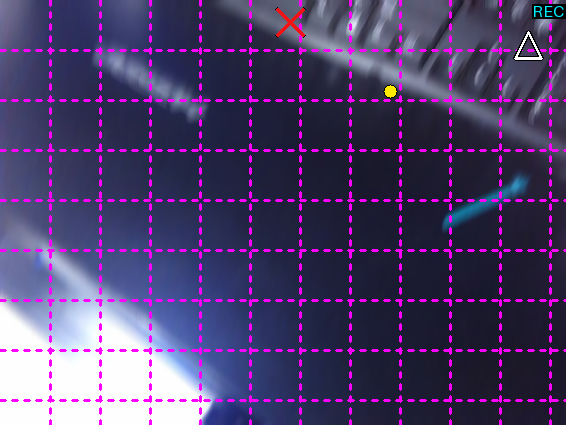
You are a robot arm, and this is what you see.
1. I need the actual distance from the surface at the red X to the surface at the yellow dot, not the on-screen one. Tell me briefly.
About 3.7 inches apart.
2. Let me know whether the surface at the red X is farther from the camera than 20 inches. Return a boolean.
False
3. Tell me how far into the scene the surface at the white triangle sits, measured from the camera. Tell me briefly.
Looks like 10.6 inches.
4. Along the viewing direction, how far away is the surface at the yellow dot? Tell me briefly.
Roughly 10.7 inches.
